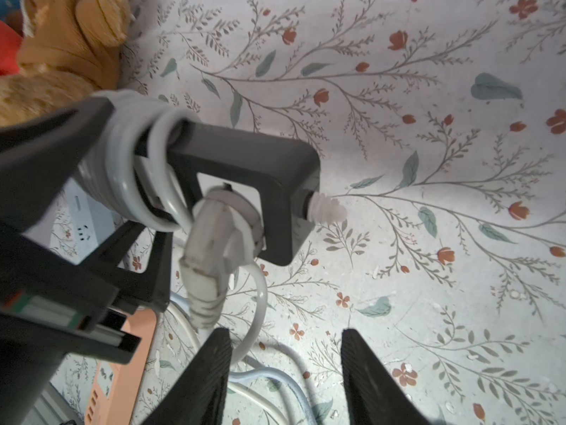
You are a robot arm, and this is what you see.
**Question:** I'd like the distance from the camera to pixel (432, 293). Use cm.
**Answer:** 18.4 cm

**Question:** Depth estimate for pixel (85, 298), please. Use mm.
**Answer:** 99 mm

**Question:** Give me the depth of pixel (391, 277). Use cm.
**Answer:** 19.7 cm

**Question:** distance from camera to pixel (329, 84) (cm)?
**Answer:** 22.4 cm

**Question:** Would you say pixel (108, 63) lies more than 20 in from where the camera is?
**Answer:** no

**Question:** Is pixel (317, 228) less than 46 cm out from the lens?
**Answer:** yes

